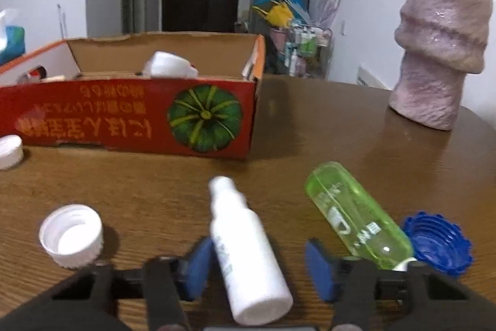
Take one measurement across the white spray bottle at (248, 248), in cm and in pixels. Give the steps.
Physical span ≈ 2.5 cm
Opposite edges: (217, 258), (269, 242)
Apparent span = √((269 − 217)² + (258 − 242)²) = 54 px
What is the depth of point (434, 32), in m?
0.298
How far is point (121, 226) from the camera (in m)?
0.180
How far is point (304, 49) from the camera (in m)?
1.718
